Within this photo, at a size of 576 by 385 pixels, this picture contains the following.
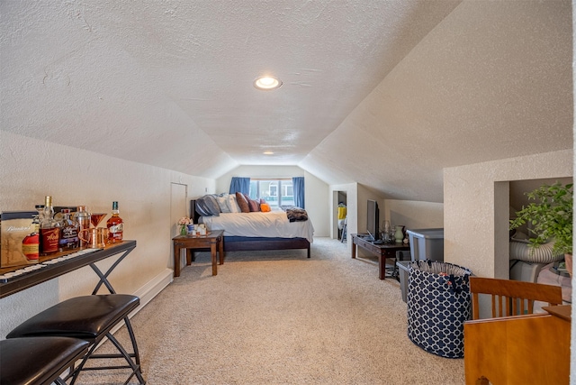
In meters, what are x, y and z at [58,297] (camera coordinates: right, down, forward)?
(-1.55, 0.71, 1.65)

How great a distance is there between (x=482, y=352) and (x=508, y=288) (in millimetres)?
514

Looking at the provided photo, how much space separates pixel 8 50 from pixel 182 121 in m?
1.41

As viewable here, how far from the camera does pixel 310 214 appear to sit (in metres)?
7.15

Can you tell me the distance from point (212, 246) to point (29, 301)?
2348 mm

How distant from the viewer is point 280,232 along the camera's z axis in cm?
470

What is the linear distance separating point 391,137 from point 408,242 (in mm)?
1983

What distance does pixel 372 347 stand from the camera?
77.1 inches

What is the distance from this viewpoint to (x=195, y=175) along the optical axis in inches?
196

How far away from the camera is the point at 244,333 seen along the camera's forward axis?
217cm

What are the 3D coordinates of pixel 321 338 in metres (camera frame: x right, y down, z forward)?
(0.29, 1.24, 2.09)

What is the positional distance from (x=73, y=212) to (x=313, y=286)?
8.74ft

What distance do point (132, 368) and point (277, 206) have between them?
5.99 meters

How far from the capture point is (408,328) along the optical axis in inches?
83.6

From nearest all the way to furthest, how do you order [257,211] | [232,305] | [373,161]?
1. [232,305]
2. [373,161]
3. [257,211]

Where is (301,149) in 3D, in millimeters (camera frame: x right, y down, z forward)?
(230, -761, 4320)

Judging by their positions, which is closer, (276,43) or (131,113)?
(276,43)

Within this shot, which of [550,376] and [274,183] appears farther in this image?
[274,183]

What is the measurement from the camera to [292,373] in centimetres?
167

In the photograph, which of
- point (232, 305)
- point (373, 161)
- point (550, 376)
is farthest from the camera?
point (373, 161)

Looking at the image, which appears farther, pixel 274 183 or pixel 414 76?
pixel 274 183

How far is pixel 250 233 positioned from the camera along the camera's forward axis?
15.3 feet

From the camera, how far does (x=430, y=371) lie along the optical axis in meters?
1.68
